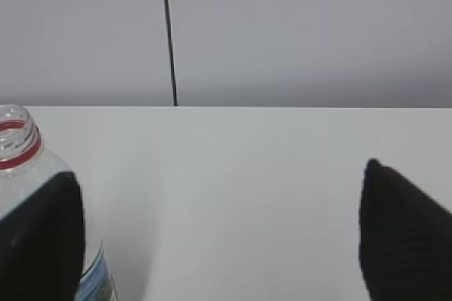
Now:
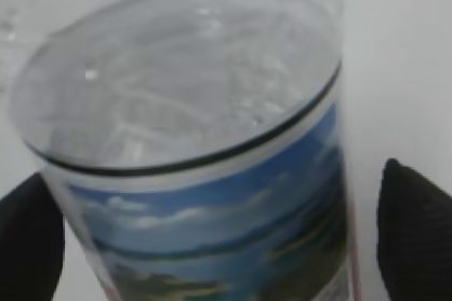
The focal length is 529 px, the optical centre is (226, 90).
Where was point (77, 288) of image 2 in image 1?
out of view
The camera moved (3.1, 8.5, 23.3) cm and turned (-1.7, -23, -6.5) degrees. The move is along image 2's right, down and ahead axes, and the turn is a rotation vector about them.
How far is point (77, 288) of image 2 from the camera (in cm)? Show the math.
In image 1: out of view, so can't triangulate
Depth by eye ~ 21.3 cm
